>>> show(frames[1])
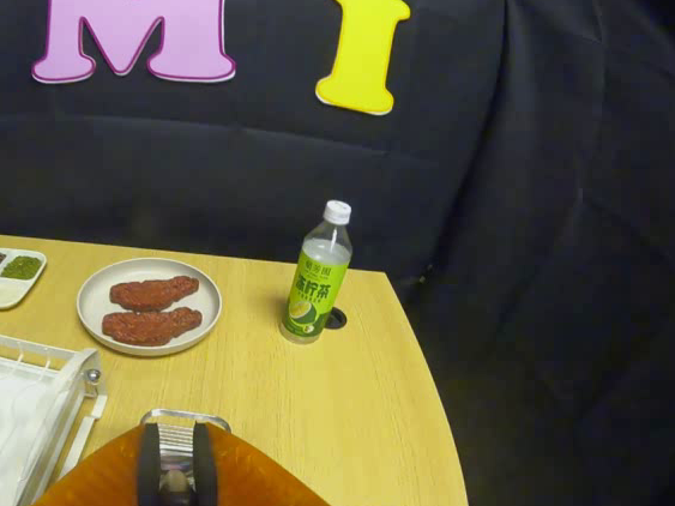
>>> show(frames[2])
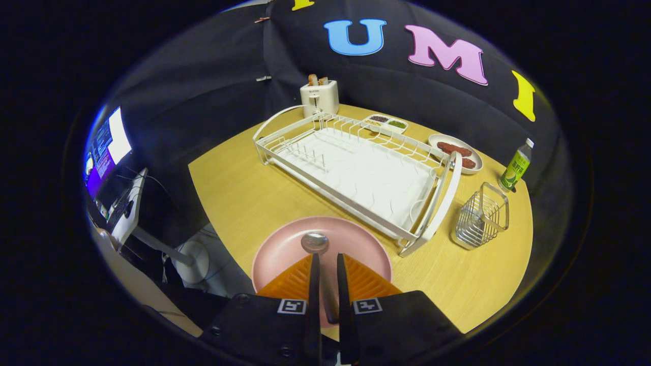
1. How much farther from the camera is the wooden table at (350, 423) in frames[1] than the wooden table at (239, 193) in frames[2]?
0.06 m
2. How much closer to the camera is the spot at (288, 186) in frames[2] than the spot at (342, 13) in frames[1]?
0.24 m
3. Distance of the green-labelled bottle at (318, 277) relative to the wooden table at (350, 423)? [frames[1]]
0.20 m
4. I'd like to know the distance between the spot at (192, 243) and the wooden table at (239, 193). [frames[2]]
1.05 m
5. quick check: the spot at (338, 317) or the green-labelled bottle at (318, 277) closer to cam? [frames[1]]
The green-labelled bottle at (318, 277)
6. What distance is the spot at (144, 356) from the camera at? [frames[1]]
0.41 m
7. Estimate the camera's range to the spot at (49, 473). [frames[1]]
0.22 m
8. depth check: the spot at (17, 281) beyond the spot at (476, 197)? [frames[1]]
No
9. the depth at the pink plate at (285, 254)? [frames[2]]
0.22 m
